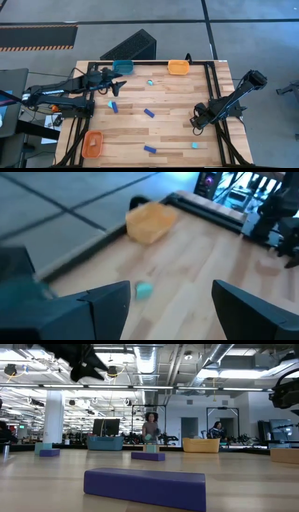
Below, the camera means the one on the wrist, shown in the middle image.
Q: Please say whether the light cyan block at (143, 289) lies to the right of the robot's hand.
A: no
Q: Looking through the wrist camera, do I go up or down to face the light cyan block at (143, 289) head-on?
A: down
